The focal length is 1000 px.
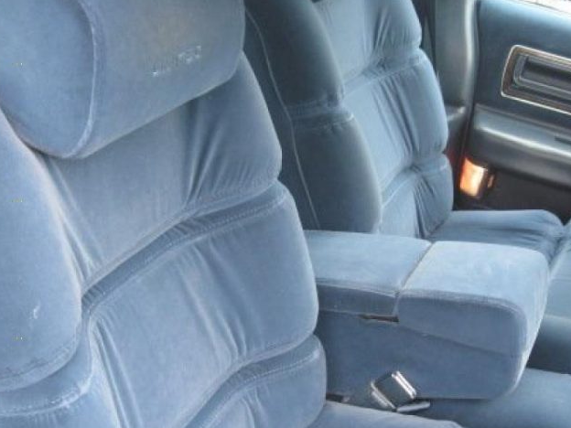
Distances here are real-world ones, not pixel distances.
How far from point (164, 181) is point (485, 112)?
1.72m

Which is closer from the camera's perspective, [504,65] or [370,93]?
[370,93]

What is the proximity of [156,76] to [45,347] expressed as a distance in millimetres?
345

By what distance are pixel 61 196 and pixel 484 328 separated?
0.74 metres

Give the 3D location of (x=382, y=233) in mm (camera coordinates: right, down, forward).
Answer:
(210, 43, 2192)

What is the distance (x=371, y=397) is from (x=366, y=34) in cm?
96

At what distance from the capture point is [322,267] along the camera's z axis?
1744 millimetres

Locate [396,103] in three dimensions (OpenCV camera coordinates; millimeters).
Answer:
(269, -266, 2430)

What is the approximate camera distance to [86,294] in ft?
3.99

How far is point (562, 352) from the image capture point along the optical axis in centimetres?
187

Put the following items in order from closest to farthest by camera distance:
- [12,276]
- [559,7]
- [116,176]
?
[12,276] → [116,176] → [559,7]

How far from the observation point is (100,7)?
1.09 meters

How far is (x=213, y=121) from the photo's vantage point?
144 centimetres

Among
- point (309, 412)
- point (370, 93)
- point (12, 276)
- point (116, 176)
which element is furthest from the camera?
point (370, 93)

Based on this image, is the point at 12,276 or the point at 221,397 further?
the point at 221,397

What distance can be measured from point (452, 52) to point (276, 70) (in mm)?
1081

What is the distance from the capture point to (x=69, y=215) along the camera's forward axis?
1187mm

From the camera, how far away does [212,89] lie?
1.41m

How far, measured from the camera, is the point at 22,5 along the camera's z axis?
1.06m

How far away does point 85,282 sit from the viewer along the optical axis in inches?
47.5

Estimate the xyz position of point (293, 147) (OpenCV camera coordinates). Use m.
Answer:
(0.02, -0.13, 1.95)

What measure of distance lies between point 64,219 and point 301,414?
58cm

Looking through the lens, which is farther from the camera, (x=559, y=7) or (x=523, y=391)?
(x=559, y=7)
